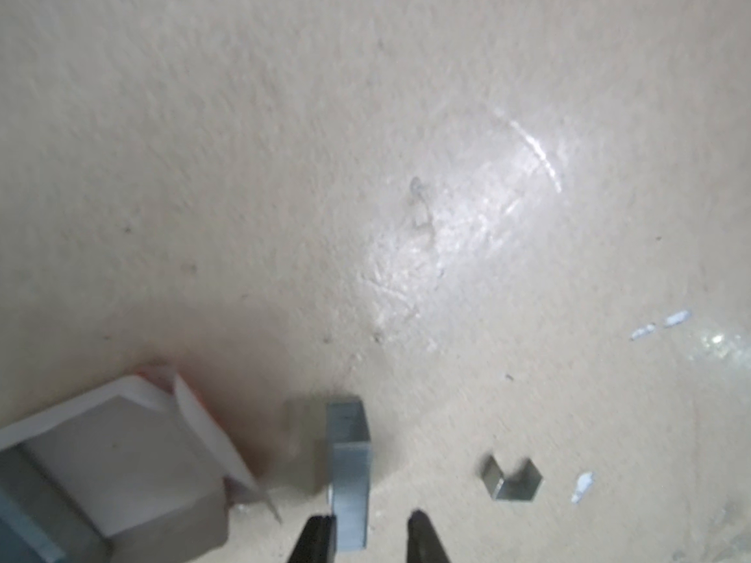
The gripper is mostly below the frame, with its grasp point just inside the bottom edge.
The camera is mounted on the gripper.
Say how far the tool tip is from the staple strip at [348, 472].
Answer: 1.7 centimetres
